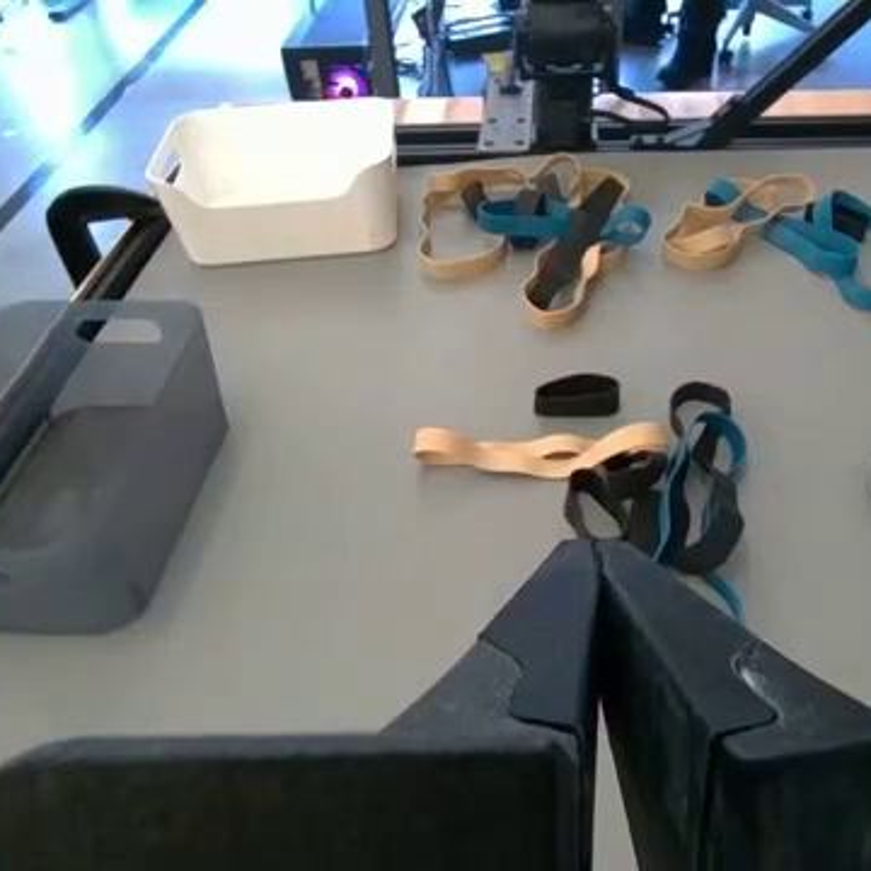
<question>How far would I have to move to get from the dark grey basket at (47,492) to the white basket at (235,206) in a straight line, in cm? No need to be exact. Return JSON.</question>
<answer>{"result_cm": 27}</answer>
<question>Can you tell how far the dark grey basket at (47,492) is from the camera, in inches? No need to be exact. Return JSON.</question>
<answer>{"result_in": 19}</answer>
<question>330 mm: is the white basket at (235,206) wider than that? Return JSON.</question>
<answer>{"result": false}</answer>
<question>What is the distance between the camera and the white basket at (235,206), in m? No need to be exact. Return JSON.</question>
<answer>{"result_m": 0.62}</answer>
